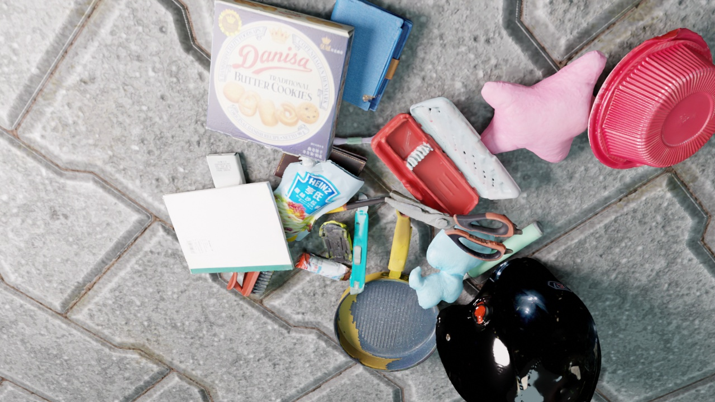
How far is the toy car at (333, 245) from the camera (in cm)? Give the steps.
Edges: (330, 220), (344, 263)
Physical span ≈ 7.7 cm
Span in the image = √((344 - 330)² + (263 - 220)²) = 45 px
Focal length ≈ 510 px
Depth = focal length × physical span / span in the image = 510 × 7.7 / 45 = 87.3 cm
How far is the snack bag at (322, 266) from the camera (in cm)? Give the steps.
Edges: (299, 258), (349, 275)
Physical span ≈ 9.5 cm
Span in the image = √((349 - 299)² + (275 - 258)²) = 53 px
Depth = focal length × physical span / span in the image = 510 × 9.5 / 53 = 91.4 cm
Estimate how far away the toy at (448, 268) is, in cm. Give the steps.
Edges: (467, 240), (419, 305)
Physical span ≈ 13.4 cm
Span in the image = √((467 - 419)² + (305 - 240)²) = 81 px
Depth = focal length × physical span / span in the image = 510 × 13.4 / 81 = 84.4 cm
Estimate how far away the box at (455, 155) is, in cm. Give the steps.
Edges: (400, 113), (474, 207)
Physical span ≈ 17.6 cm
Span in the image = √((474 - 400)² + (207 - 113)²) = 120 px
Depth = focal length × physical span / span in the image = 510 × 17.6 / 120 = 74.8 cm
